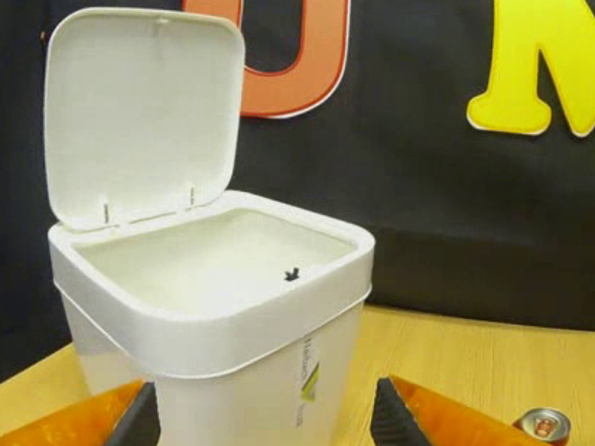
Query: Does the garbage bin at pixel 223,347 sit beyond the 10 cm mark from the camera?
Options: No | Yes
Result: Yes
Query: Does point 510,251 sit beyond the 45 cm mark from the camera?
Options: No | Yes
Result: Yes
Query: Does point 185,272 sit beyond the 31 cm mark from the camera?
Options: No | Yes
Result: Yes
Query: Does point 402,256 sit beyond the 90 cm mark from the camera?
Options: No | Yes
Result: No
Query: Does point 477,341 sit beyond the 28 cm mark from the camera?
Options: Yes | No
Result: Yes
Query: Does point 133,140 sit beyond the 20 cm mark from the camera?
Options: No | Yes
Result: Yes
